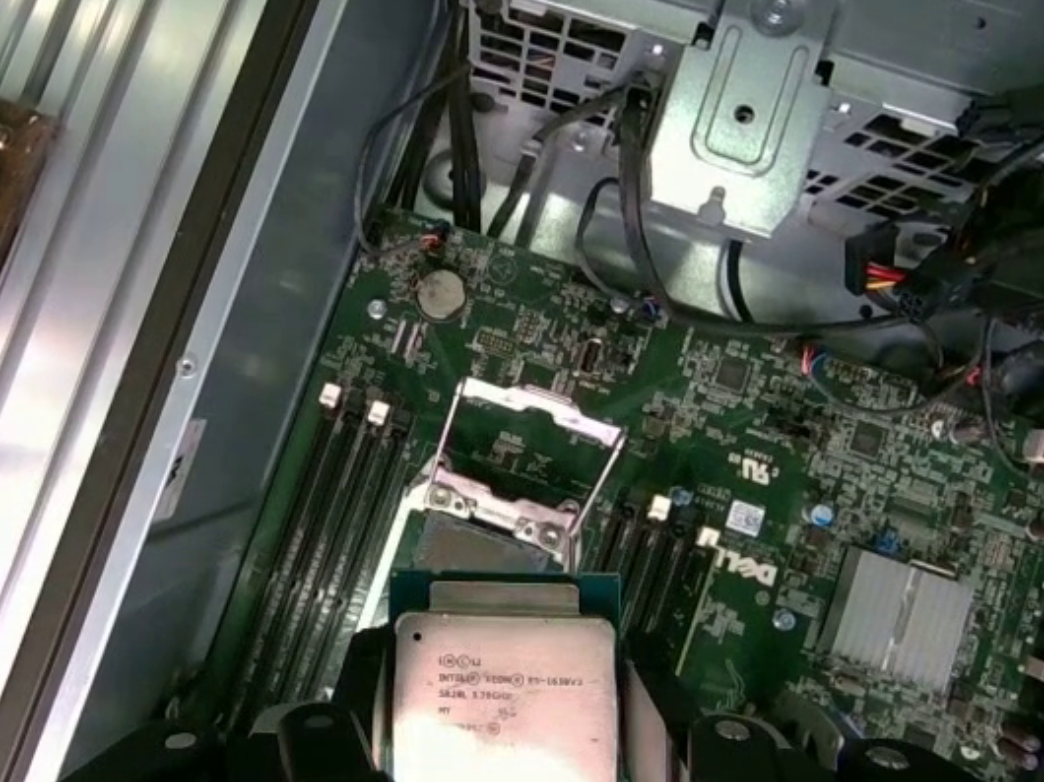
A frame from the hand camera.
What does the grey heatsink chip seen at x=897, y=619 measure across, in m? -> 0.047 m or so.
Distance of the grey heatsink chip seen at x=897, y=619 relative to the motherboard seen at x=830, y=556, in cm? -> The distance is about 3.1 cm.
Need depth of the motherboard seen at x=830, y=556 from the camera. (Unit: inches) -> Close to 12.1 in.
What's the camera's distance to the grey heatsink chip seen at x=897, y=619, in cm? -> 29.4 cm, roughly.
